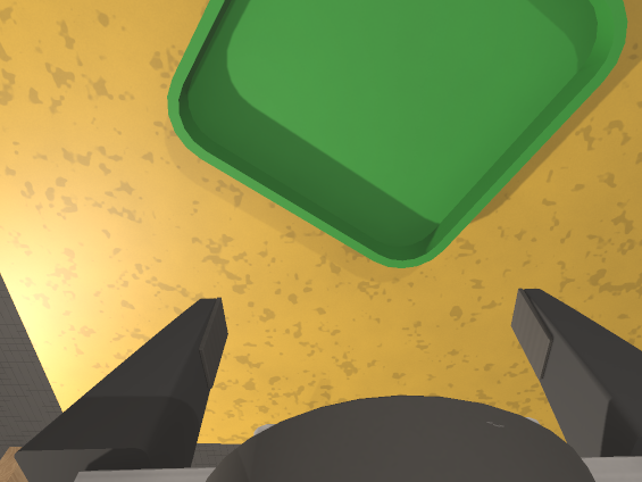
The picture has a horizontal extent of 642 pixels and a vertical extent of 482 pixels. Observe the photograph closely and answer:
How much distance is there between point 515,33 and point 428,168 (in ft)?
0.21

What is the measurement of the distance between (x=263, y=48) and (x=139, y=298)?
6.09 inches

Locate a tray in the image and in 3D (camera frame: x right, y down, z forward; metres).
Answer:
[391,88], at (0.030, -0.065, 0.193)

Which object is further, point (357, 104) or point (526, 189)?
point (526, 189)

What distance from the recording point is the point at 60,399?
0.31m

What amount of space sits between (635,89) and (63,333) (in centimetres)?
32.3

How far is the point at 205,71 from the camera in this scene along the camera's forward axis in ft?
0.63

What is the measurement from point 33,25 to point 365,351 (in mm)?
228

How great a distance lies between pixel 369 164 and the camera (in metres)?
0.21

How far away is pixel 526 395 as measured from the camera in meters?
0.29

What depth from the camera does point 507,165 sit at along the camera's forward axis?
19.7 cm

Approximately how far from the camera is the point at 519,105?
0.636ft

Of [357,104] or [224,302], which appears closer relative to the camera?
[357,104]

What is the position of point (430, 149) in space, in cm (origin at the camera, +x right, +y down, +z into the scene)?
(5.0, -4.2, 20.6)

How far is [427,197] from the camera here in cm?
21.8

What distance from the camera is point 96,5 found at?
0.18m

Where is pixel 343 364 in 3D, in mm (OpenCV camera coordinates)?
(14, 76, 281)

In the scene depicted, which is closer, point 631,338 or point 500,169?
point 500,169
